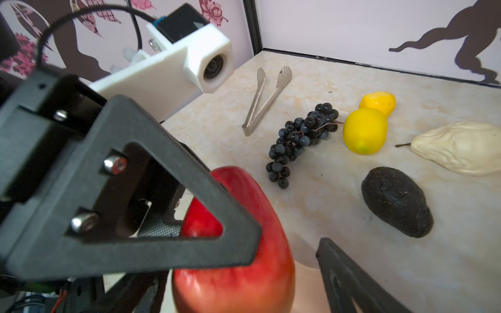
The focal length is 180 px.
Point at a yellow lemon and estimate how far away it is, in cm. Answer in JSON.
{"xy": [366, 124], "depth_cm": 27.2}
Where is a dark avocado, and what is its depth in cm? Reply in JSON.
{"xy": [394, 197], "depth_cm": 20.6}
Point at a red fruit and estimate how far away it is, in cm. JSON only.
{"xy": [254, 288], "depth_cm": 7.0}
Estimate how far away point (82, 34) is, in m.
0.418
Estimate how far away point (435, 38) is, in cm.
37.1
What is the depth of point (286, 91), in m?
0.482
